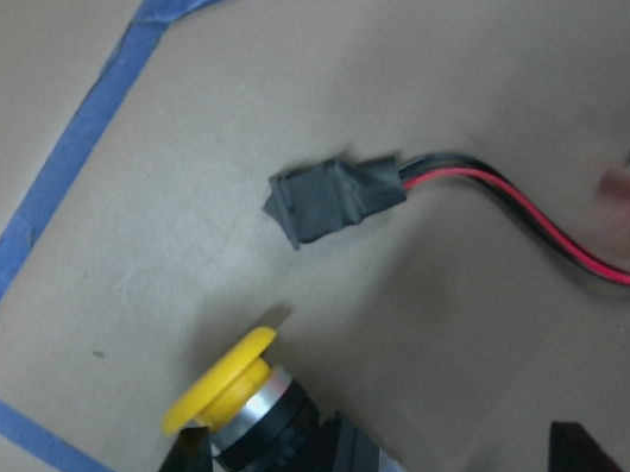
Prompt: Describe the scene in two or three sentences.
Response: A dark, tape-wrapped piece with red and black wires lies on a plain greyish surface. Strips of blue tape run along the left side. A yellow-capped part with a silver ring and a black body is at the bottom, partly out of view.

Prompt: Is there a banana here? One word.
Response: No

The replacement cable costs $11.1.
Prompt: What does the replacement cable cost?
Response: $11.1

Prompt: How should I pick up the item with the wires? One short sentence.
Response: Grip it by its dark taped body rather than pulling on the wires.

Prompt: How far does the black connector at (x=336, y=201) lie from the point of view of this shot in cm? Just the number.
Response: 15.0

